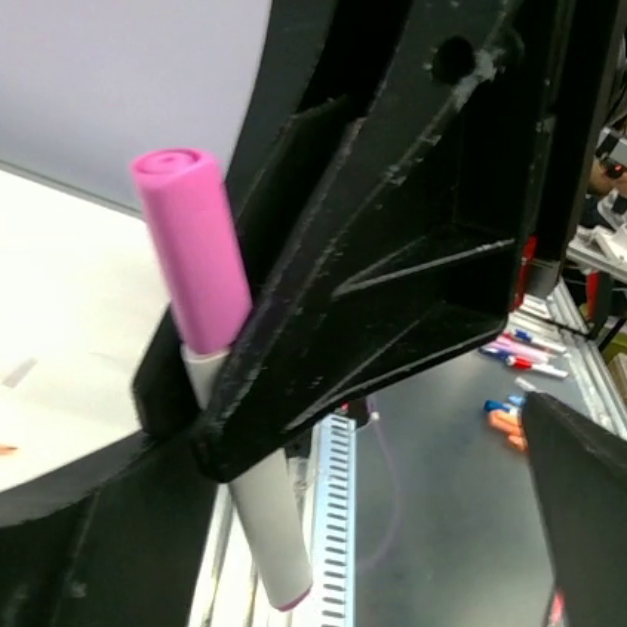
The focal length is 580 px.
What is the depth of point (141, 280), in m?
0.646
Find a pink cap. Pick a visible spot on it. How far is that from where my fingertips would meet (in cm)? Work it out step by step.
Where the fingertips would meet: pixel (380, 409), depth ≈ 14.9 cm
Pink cap: pixel (180, 181), depth ≈ 7.5 cm
Ahead = object depth − fingertip depth = 7.5 − 14.9 = -7.4 cm
Right of the fingertips ≈ -2.5 cm
Down from the fingertips ≈ -3.9 cm
Total distance = √(ahead² + right² + down²) = √((-7.4)² + (-2.5)² + (-3.9)²) = 8.7 cm
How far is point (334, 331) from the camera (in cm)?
10.2
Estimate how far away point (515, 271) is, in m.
0.129
